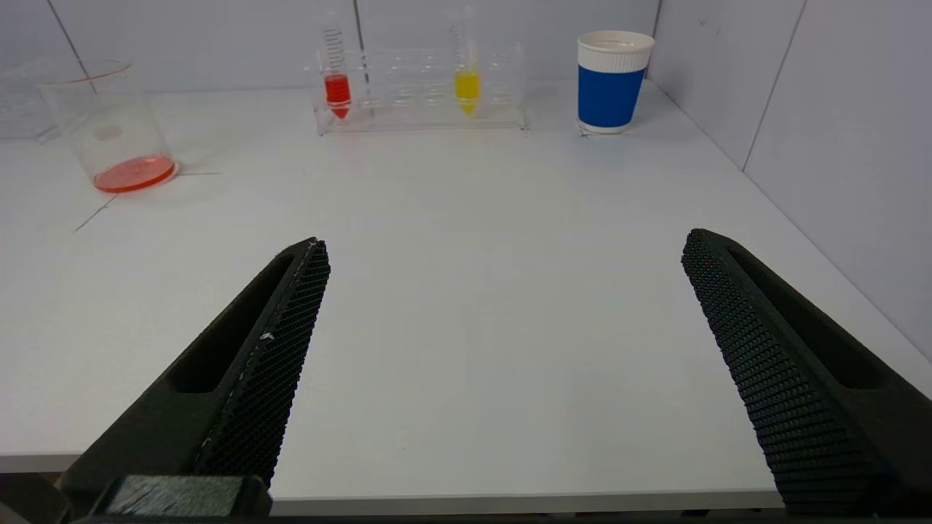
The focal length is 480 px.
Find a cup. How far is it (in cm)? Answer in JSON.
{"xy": [613, 49], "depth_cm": 45.9}
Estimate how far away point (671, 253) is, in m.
0.350
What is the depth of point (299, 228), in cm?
39.0
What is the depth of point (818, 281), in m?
0.322
